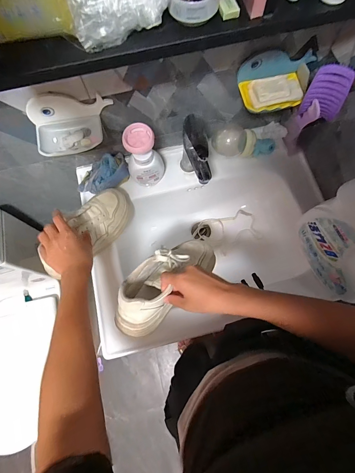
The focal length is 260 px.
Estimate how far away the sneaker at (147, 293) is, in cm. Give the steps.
Opposite edges: (203, 240), (117, 327)
Physical span parallel to the image plane: about 23.0 cm
Span in the image = sqrt((203 - 117)^2 + (327 - 240)^2) = 122 px
Depth = focal length * physical span / span in the image = 260 * 23.0 / 122 = 49.0 cm
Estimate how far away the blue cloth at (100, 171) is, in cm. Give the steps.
Opposite edges: (78, 187), (128, 169)
Physical span parallel to the image plane: about 13.4 cm
Span in the image = sqrt((128 - 78)^2 + (187 - 169)^2) = 53 px
Depth = focal length * physical span / span in the image = 260 * 13.4 / 53 = 65.7 cm
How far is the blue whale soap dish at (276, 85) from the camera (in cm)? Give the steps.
Opposite edges: (236, 80), (308, 80)
Physical span parallel to the image plane: about 14.6 cm
Span in the image = 308 - 236 = 72 px
Depth = focal length * physical span / span in the image = 260 * 14.6 / 72 = 52.7 cm
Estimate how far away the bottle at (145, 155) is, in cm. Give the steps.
Opposite edges: (132, 123), (153, 186)
Physical span parallel to the image plane: about 15.2 cm
Span in the image = sqrt((153 - 132)^2 + (186 - 123)^2) = 66 px
Depth = focal length * physical span / span in the image = 260 * 15.2 / 66 = 59.9 cm
